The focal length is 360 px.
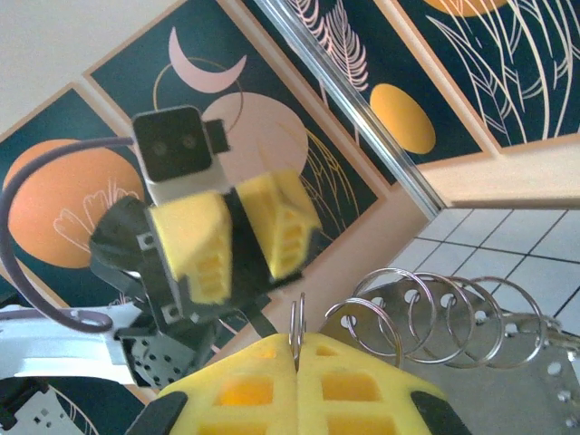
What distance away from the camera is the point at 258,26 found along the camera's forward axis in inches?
31.12

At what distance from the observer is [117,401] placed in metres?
0.756

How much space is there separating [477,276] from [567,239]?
131 millimetres

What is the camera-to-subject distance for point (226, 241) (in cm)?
14.8

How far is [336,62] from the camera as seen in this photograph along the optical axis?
78.9 centimetres

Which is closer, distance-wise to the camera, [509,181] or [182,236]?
[182,236]

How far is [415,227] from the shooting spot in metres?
0.890

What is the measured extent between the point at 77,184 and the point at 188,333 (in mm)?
582

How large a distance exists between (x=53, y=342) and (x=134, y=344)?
0.308 feet

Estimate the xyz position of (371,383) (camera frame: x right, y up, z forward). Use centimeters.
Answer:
(1.6, -3.1, 6.9)

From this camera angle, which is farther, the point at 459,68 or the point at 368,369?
the point at 459,68

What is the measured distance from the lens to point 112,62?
0.727m

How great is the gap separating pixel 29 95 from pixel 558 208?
971mm

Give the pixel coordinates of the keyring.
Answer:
(433, 313)

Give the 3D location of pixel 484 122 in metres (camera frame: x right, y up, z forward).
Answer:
(0.320, 0.162, 0.583)

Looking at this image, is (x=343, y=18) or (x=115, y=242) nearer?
(x=115, y=242)

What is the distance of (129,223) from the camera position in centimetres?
27.5

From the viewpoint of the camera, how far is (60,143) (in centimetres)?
71.1
